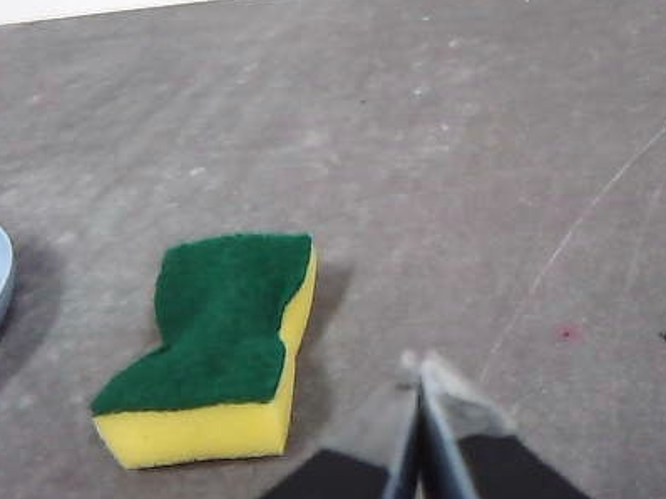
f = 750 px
The real-world distance between the spot at pixel column 427, row 228 and the spot at pixel column 358, row 357 is approximately 9.4 cm.
distance from the spot at pixel column 437, row 360 to the spot at pixel column 44, row 136 is roughly 40.0 cm
In the real scene, the spot at pixel column 588, row 27 and the spot at pixel column 173, row 429 are separated by 43.7 cm, point to point.
